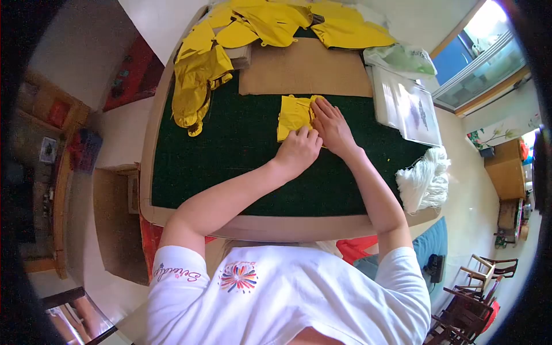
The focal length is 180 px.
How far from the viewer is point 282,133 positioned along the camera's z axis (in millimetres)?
400

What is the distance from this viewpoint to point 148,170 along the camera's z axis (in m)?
0.382

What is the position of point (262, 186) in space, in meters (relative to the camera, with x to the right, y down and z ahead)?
(-0.027, 0.029, 0.317)

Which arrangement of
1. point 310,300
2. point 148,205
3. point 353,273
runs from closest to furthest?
point 310,300 → point 353,273 → point 148,205

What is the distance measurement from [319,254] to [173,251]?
0.871ft

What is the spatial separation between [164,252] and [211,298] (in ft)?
0.299

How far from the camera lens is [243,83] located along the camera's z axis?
42.3 centimetres

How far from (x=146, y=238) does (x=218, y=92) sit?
0.458 m

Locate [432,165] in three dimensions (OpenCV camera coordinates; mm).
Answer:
(445, -13, 359)

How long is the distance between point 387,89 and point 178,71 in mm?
612

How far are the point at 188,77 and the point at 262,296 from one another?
527mm

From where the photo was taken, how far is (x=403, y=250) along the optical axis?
23.2 cm

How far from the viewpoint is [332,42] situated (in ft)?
1.444

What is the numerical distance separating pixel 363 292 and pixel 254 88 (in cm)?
49.5

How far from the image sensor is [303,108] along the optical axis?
0.421 m

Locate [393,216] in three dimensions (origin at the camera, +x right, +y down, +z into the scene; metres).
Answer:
(0.235, 0.094, 0.294)

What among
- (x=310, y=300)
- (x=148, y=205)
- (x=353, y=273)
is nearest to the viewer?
(x=310, y=300)

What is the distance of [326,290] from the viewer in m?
0.218

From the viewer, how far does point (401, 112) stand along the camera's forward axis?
0.400 meters

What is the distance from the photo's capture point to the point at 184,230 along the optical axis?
24.6cm

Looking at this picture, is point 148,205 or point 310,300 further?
point 148,205
